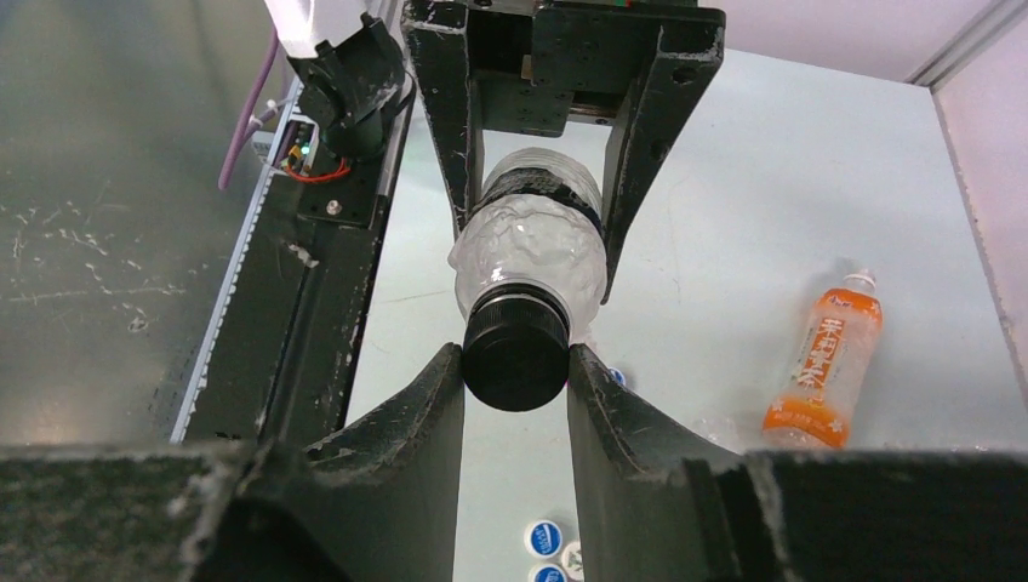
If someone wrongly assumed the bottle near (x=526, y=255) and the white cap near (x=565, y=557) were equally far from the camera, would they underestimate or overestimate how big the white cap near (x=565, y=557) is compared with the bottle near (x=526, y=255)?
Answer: Underestimate.
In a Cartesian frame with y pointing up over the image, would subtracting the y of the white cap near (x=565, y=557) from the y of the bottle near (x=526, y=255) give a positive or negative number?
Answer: Positive.
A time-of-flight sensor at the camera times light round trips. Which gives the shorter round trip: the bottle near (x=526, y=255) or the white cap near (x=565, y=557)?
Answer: The bottle.
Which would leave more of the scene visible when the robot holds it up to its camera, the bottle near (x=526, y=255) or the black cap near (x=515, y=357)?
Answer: The black cap.
